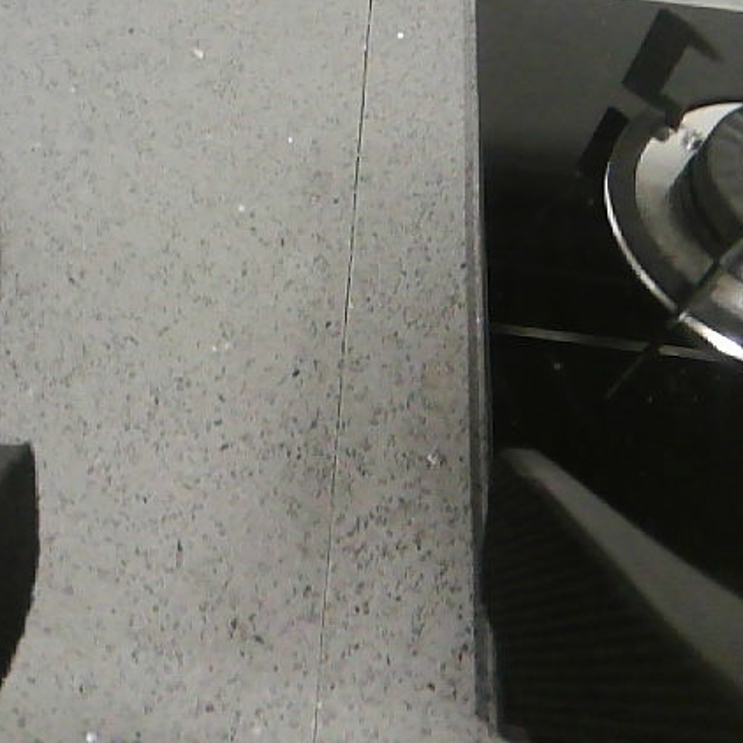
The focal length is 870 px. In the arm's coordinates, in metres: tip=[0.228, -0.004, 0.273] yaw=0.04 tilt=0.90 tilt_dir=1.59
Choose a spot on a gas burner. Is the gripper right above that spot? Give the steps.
Gas burner: at (720, 198)
Spot straight below the gripper: (234, 685)
Error right in the picture ≈ 0.207 m
Error up in the picture ≈ 0.198 m
Picture right, in the arm's axes = (cos(yaw), sin(yaw)) = (cos(0.04), sin(0.04)) = (0.999, 0.040)
Picture up, in the arm's axes = (-sin(yaw), cos(yaw)) = (-0.040, 0.999)
Move = error right × picture right + error up × picture up = 0.207 × (0.999, 0.040) + 0.198 × (-0.040, 0.999) = (0.199, 0.206) m
Target = tip + move = (0.228, -0.004) + (0.199, 0.206) = (0.427, 0.202) m
Distance to move = √(0.199² + 0.206²) = 0.286 m
Lined up (within 0.02 m)? 0.286 ≥ 0.02, so no
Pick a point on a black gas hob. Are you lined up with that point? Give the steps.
Black gas hob: at (666, 389)
Spot straight below the gripper: (234, 685)
Error right in the picture ≈ 0.177 m
Error up in the picture ≈ 0.117 m
Picture right, in the arm's axes = (cos(yaw), sin(yaw)) = (cos(0.04), sin(0.04)) = (0.999, 0.040)
Picture up, in the arm's axes = (-sin(yaw), cos(yaw)) = (-0.040, 0.999)
Move = error right × picture right + error up × picture up = 0.177 × (0.999, 0.040) + 0.117 × (-0.040, 0.999) = (0.172, 0.124) m
Target = tip + move = (0.228, -0.004) + (0.172, 0.124) = (0.400, 0.120) m
Distance to move = √(0.172² + 0.124²) = 0.212 m
Lined up (within 0.02 m)? 0.212 ≥ 0.02, so no
